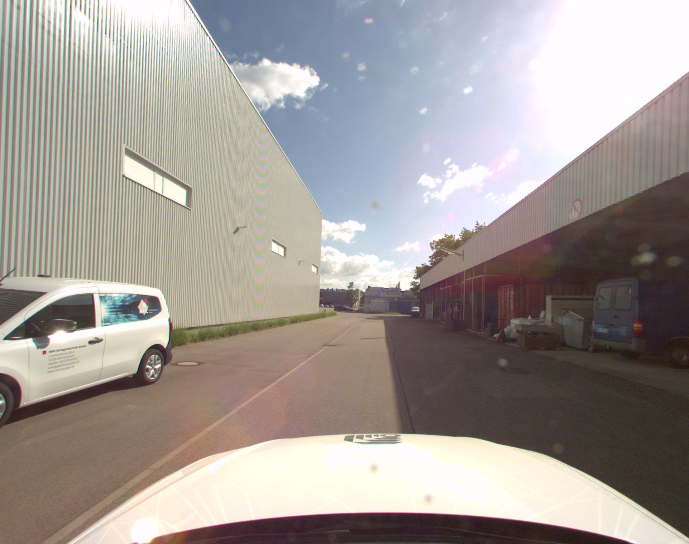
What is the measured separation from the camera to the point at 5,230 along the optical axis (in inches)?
351

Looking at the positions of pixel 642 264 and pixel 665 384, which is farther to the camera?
pixel 642 264

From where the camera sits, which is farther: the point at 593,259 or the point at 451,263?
the point at 451,263

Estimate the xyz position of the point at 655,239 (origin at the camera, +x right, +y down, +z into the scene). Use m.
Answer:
(15.00, -1.54, 15.94)

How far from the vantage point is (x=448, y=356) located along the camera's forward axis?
1007 centimetres

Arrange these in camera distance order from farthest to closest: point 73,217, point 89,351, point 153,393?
point 73,217 > point 153,393 > point 89,351

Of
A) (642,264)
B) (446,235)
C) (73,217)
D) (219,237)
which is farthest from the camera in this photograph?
(446,235)

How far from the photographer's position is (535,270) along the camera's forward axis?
29686 mm

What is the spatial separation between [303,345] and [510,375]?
8308mm

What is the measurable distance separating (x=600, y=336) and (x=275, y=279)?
944 inches

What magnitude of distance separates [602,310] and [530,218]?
4235 mm

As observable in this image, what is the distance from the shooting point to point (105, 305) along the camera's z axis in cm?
562

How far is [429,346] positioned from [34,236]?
12.3 m

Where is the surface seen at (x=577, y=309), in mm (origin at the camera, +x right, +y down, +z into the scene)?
(8535, 1343, 12085)

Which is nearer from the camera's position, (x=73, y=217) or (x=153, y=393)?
(x=153, y=393)

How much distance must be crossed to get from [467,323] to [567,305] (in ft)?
30.1

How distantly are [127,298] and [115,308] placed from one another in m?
0.36

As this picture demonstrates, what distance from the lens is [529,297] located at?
15.6 metres

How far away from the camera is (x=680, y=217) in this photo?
12.4 m

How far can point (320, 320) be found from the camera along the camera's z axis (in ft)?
110

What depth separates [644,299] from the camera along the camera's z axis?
820cm

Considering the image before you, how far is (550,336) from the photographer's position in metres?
11.5

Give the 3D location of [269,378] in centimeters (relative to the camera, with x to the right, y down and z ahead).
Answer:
(-160, 228, 746)
